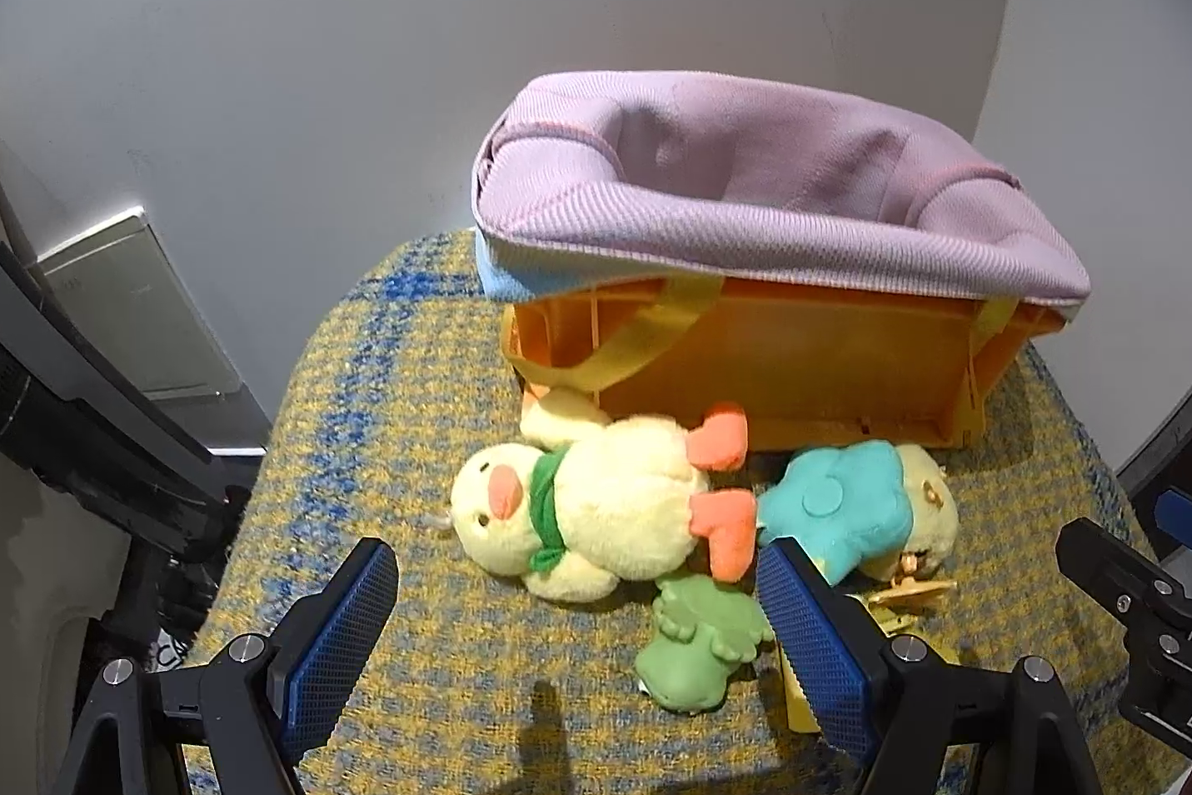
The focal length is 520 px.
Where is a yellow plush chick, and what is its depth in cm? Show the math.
Location: (580, 512)
Endpoints: (593, 600), (613, 422)
Size in pixels = √((613 − 593)² + (600 − 422)²) = 179 px
Actual size ≈ 7.7 cm
Distance = focal length × actual size ÷ size in pixels = 520 × 7.7 ÷ 179 = 22.4 cm
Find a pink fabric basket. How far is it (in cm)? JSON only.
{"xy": [603, 177], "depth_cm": 19.0}
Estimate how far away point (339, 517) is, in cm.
25.6
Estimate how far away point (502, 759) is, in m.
0.177
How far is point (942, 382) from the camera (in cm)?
22.2
